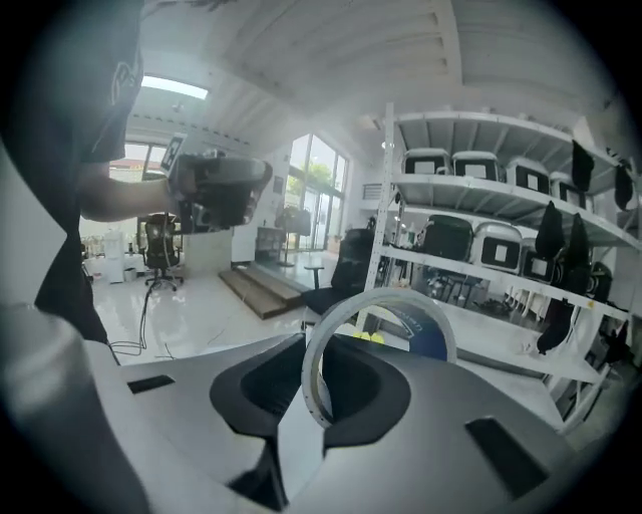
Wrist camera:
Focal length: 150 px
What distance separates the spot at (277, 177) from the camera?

3578 mm

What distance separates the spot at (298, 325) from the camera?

1689 mm

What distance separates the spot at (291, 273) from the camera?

2762 mm

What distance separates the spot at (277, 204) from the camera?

3775 mm

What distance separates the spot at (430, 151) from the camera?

686 mm

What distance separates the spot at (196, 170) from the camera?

160 mm

